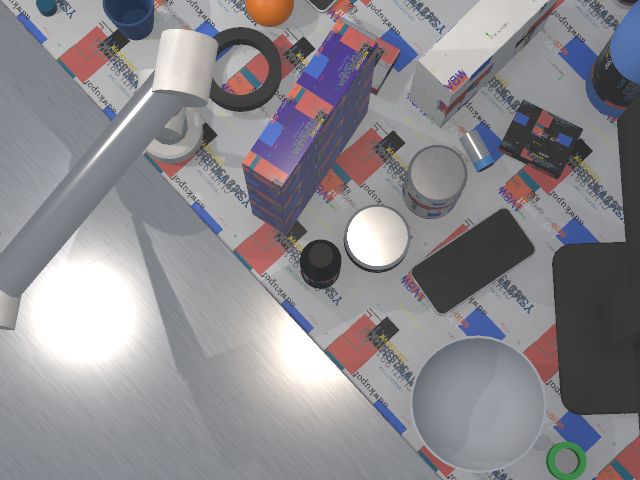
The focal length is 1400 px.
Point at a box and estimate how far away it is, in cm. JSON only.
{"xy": [310, 128], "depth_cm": 153.4}
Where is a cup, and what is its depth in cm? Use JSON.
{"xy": [131, 17], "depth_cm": 185.8}
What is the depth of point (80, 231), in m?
2.578
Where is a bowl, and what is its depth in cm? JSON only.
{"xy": [478, 404], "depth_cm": 177.2}
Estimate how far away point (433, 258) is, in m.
1.800
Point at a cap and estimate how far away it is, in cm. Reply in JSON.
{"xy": [47, 7], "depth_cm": 184.2}
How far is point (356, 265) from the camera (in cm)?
179.8
